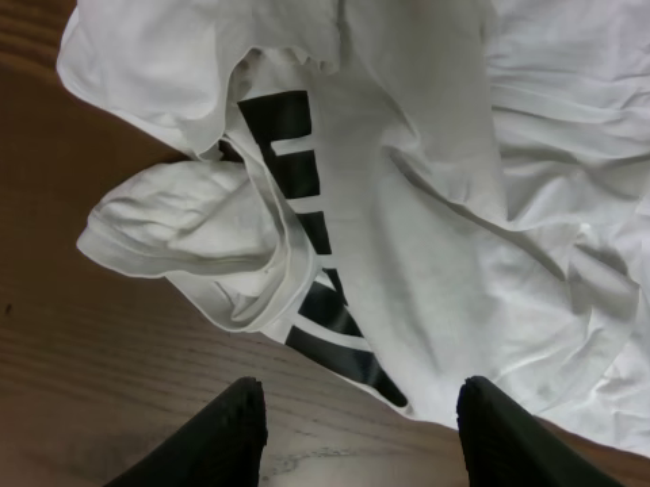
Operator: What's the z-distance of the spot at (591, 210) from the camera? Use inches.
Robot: 10 in
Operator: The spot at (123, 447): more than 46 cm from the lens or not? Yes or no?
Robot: no
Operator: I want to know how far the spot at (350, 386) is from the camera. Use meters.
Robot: 0.27 m
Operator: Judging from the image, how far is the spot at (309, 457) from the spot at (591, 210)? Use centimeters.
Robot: 23 cm
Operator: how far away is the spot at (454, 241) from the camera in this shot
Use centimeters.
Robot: 25 cm
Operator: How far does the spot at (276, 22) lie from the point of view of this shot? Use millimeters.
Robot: 244 mm
